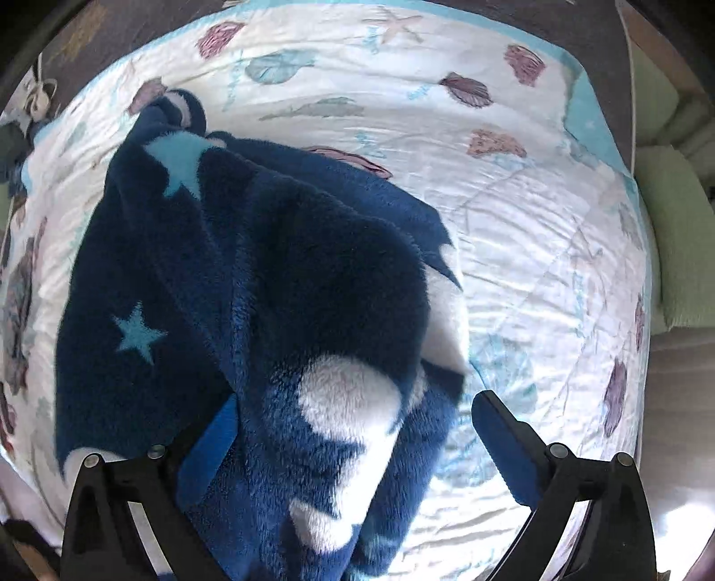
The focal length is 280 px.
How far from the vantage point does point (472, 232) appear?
22.9 centimetres

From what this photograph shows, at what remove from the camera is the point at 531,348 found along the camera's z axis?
0.697ft

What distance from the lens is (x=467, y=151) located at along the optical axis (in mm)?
275

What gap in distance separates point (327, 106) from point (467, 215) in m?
0.25

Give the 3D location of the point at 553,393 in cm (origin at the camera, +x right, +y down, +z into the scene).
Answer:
(18.7, 7.8, 21.0)

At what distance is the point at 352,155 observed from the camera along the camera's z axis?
0.786 ft

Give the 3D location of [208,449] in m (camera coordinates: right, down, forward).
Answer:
(-0.051, 0.046, 0.074)

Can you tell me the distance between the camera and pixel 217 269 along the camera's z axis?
10.6 cm

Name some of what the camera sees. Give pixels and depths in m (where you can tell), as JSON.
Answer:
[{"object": "garment", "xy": [268, 313]}, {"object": "white quilt", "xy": [514, 224], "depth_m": 0.243}]

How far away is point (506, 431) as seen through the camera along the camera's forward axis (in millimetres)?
79

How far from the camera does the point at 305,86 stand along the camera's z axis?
0.988 feet

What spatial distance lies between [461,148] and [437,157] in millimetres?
52

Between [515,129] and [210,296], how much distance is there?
0.49 m

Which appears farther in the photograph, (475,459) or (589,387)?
(589,387)

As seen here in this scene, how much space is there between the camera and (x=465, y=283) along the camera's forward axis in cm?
21.1

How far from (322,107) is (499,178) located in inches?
9.87

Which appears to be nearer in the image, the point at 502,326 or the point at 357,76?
the point at 502,326

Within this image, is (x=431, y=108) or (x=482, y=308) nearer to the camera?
(x=482, y=308)
